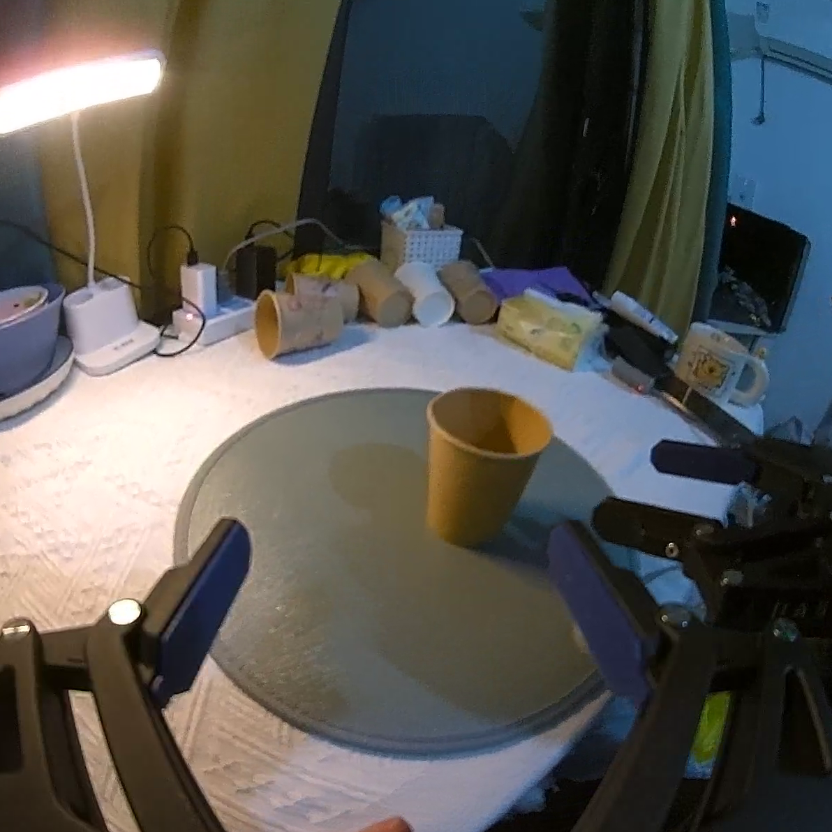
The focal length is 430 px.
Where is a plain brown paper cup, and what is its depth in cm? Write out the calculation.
Location: (385, 300)
Opposite edges: (362, 312), (396, 278)
Size in pixels = sqrt((396 - 362)**2 + (312 - 278)**2) = 48 px
Physical size ~ 6.2 cm
Depth = focal length * physical size / size in pixels = 430 * 6.2 / 48 = 55.5 cm
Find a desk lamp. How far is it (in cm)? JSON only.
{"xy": [106, 328], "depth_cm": 39.5}
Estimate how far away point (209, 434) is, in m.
0.322
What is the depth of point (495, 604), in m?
0.218
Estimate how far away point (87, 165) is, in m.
0.303
